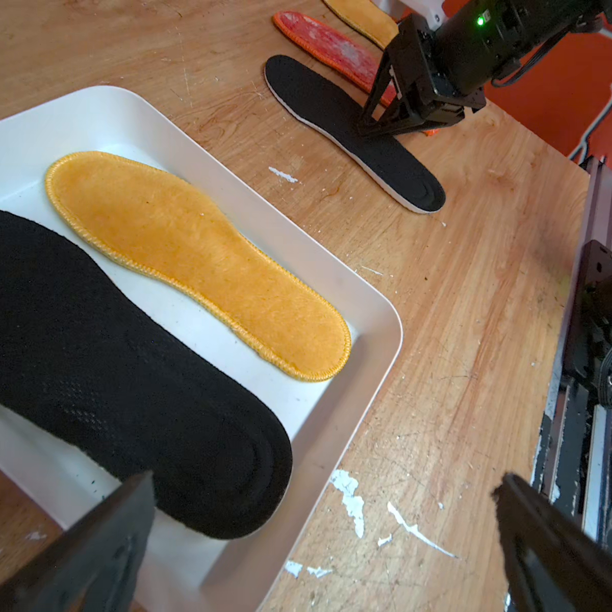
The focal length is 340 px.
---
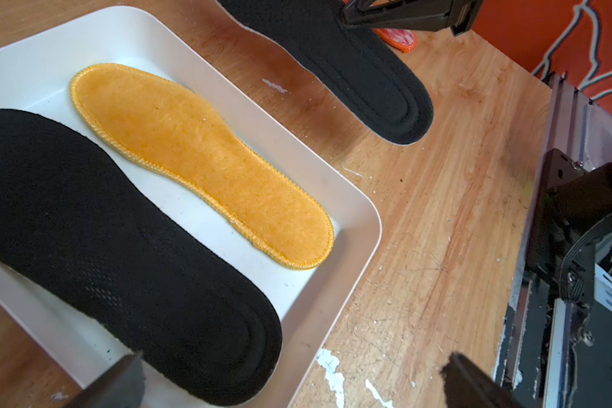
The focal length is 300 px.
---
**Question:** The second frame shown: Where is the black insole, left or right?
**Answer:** Left

